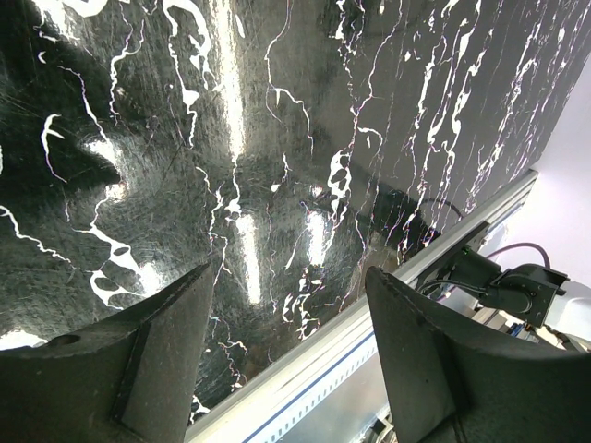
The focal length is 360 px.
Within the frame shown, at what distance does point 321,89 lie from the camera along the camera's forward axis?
0.216m

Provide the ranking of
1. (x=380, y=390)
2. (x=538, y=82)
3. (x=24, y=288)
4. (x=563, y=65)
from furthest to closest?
(x=380, y=390) > (x=563, y=65) > (x=538, y=82) > (x=24, y=288)

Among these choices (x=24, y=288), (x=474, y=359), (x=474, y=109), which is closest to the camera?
(x=474, y=359)

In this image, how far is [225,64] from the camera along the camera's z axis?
0.168 meters

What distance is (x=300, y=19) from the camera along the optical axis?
0.183m

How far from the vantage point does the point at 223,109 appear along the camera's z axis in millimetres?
178

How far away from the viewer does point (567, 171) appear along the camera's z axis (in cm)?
67.7

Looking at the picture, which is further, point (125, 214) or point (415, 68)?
point (415, 68)

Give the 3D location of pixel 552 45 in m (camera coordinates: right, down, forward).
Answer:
(0.314, -0.220, 0.437)

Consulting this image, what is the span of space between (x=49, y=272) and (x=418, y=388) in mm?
159

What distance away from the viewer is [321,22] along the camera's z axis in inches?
7.58

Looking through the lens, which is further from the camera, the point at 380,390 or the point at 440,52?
the point at 380,390

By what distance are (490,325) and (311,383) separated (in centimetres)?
54.2

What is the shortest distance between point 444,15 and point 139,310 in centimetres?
28.6

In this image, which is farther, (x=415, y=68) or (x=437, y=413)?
(x=415, y=68)

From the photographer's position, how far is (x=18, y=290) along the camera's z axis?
0.154m

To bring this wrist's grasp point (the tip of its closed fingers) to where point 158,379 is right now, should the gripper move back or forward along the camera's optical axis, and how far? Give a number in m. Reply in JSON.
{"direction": "back", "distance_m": 0.064}

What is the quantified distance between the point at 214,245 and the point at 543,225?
79.2cm

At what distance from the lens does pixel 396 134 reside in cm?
29.7

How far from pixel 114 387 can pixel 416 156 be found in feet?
1.066

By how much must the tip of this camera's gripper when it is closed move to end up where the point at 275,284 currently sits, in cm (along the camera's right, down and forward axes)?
(-1.5, 2.8, 13.5)

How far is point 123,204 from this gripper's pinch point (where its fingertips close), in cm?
8.6

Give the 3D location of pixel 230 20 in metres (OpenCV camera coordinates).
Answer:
(-0.030, -0.091, 0.159)

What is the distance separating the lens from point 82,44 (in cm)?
12.8

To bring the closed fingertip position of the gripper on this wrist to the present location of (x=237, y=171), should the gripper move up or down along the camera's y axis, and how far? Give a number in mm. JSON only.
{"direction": "up", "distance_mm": 50}

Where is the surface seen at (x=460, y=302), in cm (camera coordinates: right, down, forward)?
(33.8, 16.0, 74.1)

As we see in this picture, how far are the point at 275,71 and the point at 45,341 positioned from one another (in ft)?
0.584
